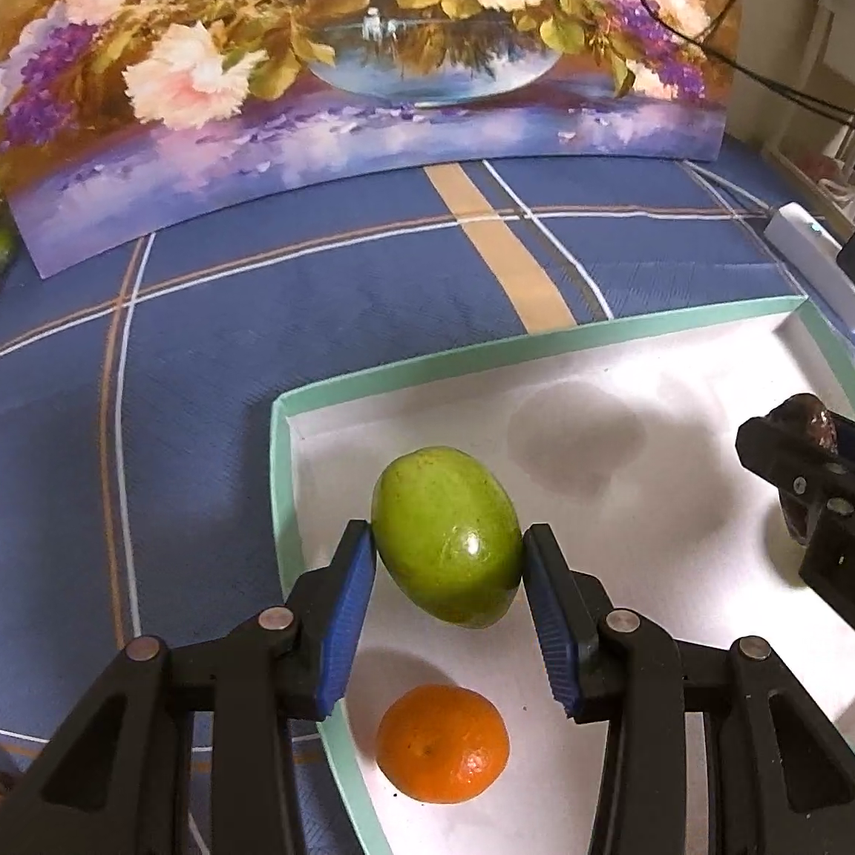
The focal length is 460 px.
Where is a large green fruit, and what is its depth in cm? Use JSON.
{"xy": [441, 518], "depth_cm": 10.1}
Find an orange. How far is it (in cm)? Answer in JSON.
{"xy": [441, 739], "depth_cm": 10.0}
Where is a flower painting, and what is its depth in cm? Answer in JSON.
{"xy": [384, 42], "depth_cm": 20.9}
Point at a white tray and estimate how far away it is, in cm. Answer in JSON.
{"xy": [606, 427], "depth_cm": 18.5}
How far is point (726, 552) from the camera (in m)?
0.16
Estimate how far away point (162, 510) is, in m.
0.16
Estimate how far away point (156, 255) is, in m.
0.23
